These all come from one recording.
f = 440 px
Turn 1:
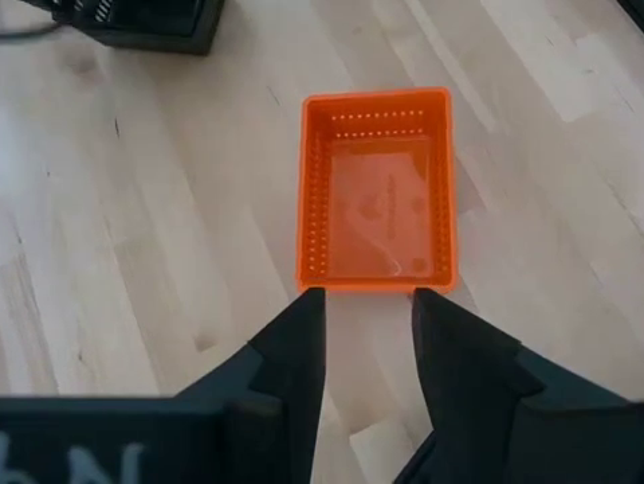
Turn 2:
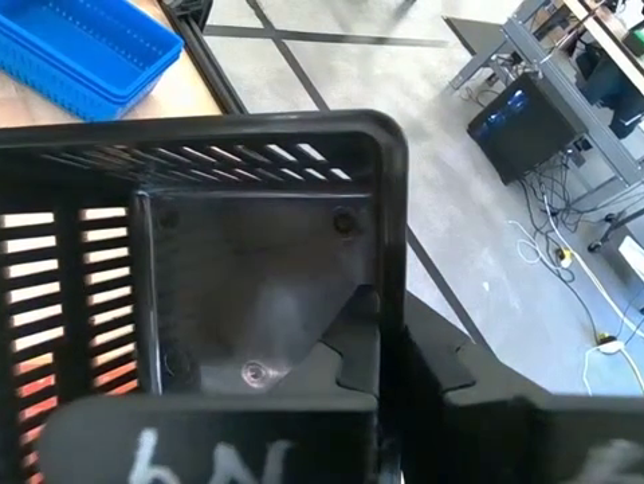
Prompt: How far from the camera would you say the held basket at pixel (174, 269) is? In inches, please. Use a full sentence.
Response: Along the camera's viewing axis, the held basket at pixel (174, 269) is 6.7 inches out.

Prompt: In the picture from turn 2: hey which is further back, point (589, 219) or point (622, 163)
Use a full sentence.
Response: Out of point (589, 219) and point (622, 163), the one further from the camera is point (589, 219).

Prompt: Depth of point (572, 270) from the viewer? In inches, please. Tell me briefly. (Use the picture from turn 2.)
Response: The photo places point (572, 270) at a depth of 105.9 inches.

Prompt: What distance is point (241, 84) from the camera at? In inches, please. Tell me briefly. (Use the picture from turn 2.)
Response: The camera is separated from point (241, 84) by 74.6 inches.

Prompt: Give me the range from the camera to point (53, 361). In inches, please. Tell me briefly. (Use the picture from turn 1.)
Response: The distance between the lens and point (53, 361) is 16.3 inches.

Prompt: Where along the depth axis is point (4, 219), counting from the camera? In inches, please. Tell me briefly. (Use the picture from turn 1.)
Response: The camera is separated from point (4, 219) by 18.3 inches.

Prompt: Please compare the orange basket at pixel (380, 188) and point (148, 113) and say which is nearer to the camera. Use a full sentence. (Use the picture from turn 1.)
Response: Of point (148, 113) and the orange basket at pixel (380, 188), the one nearer the lens is the orange basket at pixel (380, 188).

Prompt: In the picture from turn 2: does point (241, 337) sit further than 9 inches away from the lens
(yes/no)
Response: No.

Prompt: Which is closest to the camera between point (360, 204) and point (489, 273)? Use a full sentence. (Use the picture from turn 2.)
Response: Of point (489, 273) and point (360, 204), the one nearer the lens is point (360, 204).

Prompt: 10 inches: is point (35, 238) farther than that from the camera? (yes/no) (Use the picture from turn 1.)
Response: Yes.

